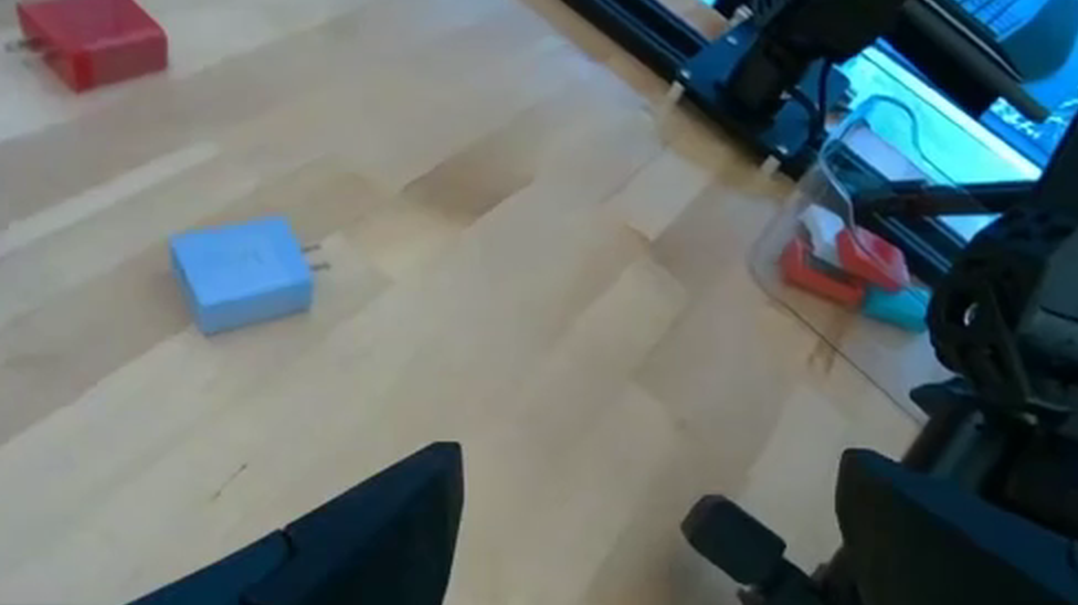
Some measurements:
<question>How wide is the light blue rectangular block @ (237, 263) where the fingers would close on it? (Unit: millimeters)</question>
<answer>56 mm</answer>
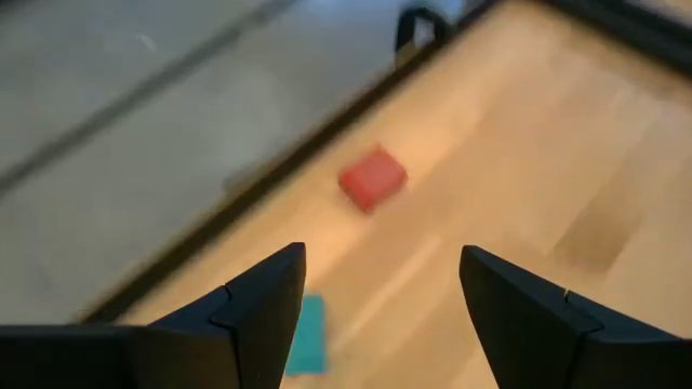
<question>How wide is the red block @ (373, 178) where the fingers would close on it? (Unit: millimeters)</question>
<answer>58 mm</answer>
